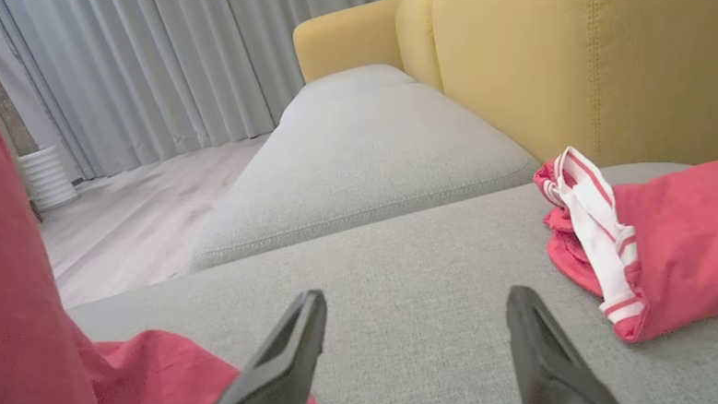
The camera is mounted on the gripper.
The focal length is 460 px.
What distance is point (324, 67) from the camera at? It's about 2974 millimetres away.
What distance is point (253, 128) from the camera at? It's about 3988 millimetres away.
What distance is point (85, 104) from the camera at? It's about 3857 millimetres away.
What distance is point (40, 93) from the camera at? It's about 3781 millimetres away.
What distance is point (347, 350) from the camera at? It's about 276 millimetres away.
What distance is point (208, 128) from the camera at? It's about 3972 millimetres away.
